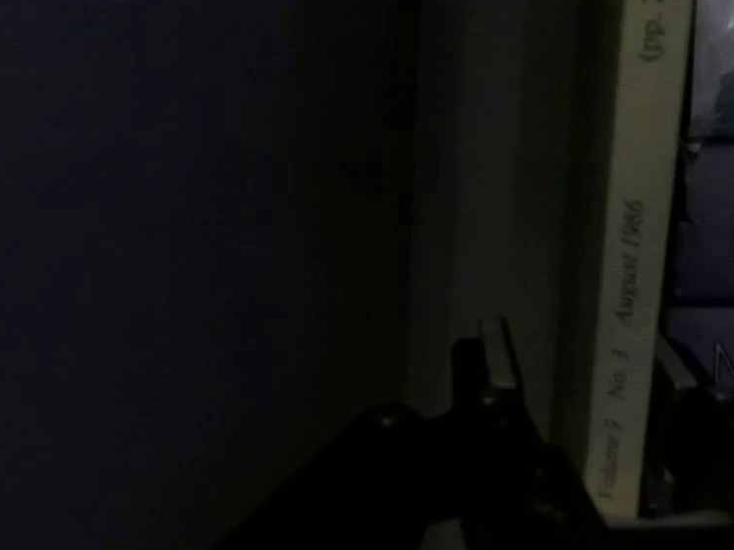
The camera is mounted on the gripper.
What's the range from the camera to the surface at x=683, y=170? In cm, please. about 17.1 cm
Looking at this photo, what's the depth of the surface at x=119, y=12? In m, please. about 0.098 m
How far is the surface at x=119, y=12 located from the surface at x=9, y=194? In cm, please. about 3.3 cm
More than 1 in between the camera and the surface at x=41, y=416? yes
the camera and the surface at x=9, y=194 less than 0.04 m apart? no
